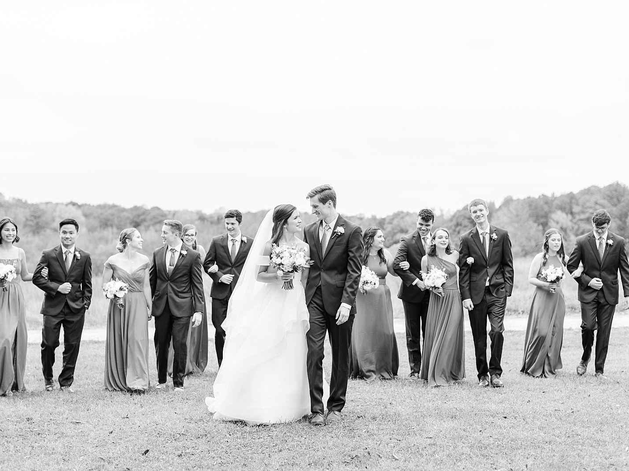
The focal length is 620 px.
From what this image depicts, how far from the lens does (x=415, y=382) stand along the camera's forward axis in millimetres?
9764

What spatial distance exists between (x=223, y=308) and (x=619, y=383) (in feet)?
20.8

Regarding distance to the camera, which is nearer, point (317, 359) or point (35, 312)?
point (317, 359)

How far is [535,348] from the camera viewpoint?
10.3 meters

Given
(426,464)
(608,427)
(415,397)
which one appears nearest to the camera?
(426,464)

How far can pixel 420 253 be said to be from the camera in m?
10.6

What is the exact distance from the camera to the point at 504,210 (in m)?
56.1

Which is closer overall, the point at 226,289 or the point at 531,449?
the point at 531,449

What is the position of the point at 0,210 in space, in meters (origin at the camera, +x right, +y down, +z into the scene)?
(-25.51, -2.01, 50.20)

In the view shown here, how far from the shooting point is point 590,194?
178 feet

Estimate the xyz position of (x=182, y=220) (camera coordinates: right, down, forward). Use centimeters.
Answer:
(-1111, -130, 5218)

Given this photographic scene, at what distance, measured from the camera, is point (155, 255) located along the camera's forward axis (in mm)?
9629

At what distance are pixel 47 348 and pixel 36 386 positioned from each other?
3.46ft

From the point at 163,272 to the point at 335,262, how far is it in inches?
138

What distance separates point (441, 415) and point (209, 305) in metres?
17.0

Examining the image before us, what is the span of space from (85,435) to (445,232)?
236 inches

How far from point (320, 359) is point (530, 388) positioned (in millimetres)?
3788

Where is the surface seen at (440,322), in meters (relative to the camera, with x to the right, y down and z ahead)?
(1.96, 1.35, 9.76)

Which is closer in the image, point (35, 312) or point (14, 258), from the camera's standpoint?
point (14, 258)

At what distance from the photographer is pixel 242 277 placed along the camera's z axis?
7754 millimetres

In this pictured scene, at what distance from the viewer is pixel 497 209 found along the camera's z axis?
190ft

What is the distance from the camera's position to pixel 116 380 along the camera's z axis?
9.28 metres

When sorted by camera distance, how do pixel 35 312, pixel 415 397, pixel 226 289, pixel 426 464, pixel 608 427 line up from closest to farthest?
1. pixel 426 464
2. pixel 608 427
3. pixel 415 397
4. pixel 226 289
5. pixel 35 312
